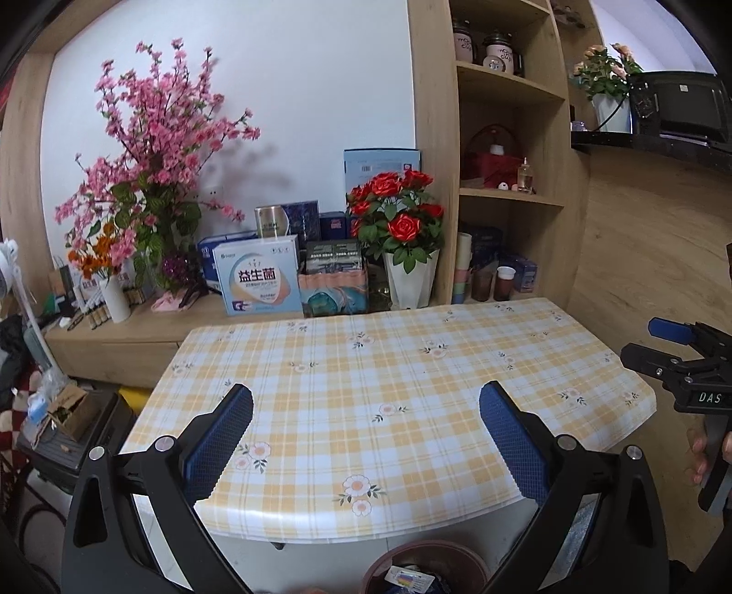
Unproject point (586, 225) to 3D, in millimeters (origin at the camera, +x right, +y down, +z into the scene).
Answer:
(789, -280, 741)

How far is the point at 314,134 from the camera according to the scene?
0.901 metres

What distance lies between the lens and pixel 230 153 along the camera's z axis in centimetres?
89.5

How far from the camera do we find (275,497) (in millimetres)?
326

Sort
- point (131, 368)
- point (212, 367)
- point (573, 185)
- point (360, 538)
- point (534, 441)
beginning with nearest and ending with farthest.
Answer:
point (534, 441), point (360, 538), point (212, 367), point (573, 185), point (131, 368)

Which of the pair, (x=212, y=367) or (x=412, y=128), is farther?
(x=412, y=128)

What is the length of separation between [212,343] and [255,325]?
142mm

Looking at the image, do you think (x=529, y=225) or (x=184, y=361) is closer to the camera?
(x=184, y=361)

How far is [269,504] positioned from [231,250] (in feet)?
2.339

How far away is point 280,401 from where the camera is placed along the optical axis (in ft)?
1.672

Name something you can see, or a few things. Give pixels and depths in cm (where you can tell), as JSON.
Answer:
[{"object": "yellow plaid tablecloth", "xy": [389, 374], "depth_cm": 57.9}, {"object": "red rose pot", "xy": [406, 260], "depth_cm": 70.7}, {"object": "wooden ledge", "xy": [137, 329], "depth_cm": 82.0}, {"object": "black case", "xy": [68, 433]}]

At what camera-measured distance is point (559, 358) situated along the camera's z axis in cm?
57.4

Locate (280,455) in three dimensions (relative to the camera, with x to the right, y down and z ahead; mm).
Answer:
(-136, 248, 398)

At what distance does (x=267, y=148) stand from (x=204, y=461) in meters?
1.104

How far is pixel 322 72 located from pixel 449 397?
113.3 cm

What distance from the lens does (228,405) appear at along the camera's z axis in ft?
0.292

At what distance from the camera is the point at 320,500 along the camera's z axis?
0.328m

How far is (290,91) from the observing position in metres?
0.810
